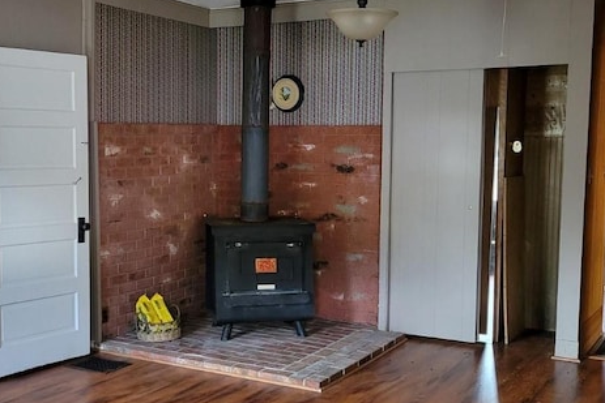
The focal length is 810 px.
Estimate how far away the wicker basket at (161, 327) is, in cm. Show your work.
Edge pixels: (135, 329), (181, 329)
Real size ~ 32.6 cm
Apparent size = 181 - 135 = 46 px
Distance = focal length * real size / apparent size = 810 * 32.6 / 46 = 574.0 cm
